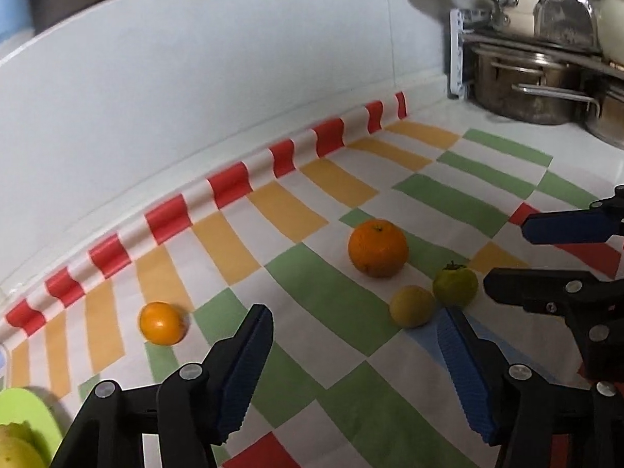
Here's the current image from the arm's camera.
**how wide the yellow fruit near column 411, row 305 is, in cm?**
Probably around 2.8 cm.

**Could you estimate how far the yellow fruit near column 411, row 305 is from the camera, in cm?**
Estimated at 17.9 cm.

